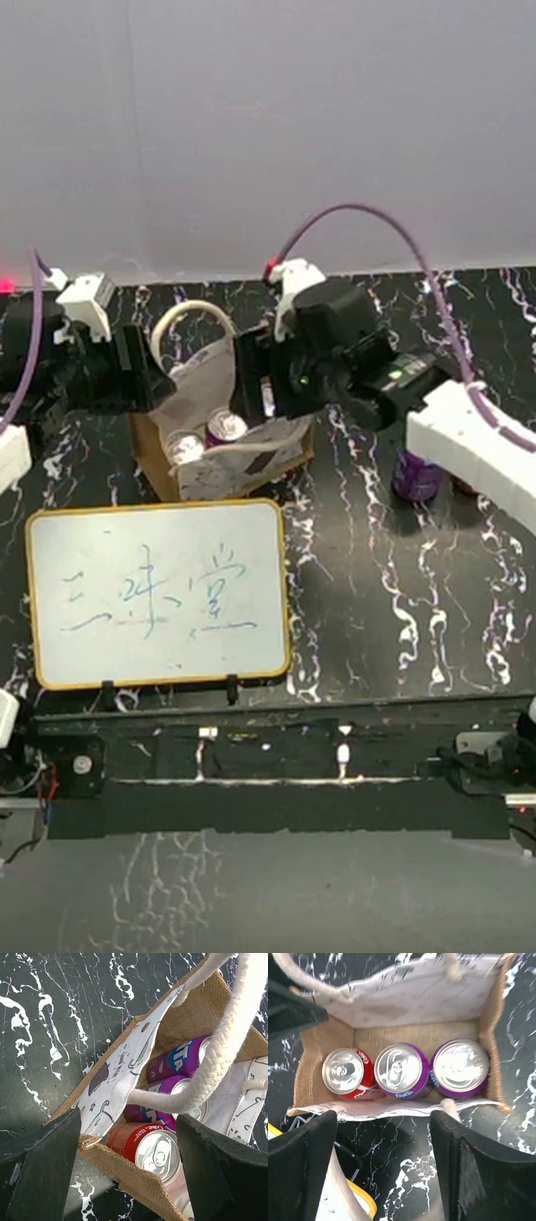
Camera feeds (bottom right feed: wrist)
Aligning the TCP with the red can seen at (344, 1070) requires a shift to the left.
Aligning the TCP with the canvas bag seen at (400, 1037) requires a shift to the right.
The fingertips would come level with the canvas bag seen at (400, 1037) after a forward move of 21.3cm.
The red can seen at (344, 1070) has a depth from the camera of 25.6cm.
